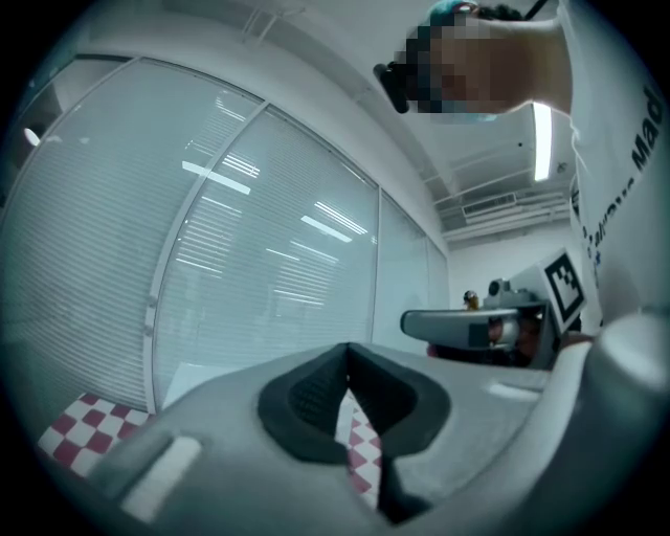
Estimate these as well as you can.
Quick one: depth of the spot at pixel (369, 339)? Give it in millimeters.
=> about 1089mm
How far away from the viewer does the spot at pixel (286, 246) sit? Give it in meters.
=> about 0.79m
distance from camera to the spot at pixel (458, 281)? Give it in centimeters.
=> about 281cm
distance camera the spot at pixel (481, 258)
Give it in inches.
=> about 104in
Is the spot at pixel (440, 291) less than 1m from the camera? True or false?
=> false
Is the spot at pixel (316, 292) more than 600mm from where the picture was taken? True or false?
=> true
